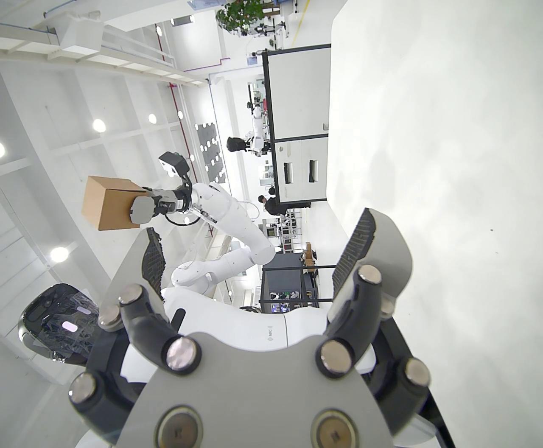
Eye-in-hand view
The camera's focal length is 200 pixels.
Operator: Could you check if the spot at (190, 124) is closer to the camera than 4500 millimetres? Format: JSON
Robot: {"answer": false}
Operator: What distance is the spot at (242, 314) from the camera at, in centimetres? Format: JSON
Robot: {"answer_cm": 53.3}
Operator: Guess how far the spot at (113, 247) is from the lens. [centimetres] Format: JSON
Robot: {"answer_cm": 390.3}
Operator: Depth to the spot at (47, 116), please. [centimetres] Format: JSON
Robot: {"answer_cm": 285.0}
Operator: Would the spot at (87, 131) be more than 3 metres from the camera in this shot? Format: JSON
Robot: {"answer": true}
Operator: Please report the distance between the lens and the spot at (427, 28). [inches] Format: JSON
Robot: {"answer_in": 8.5}
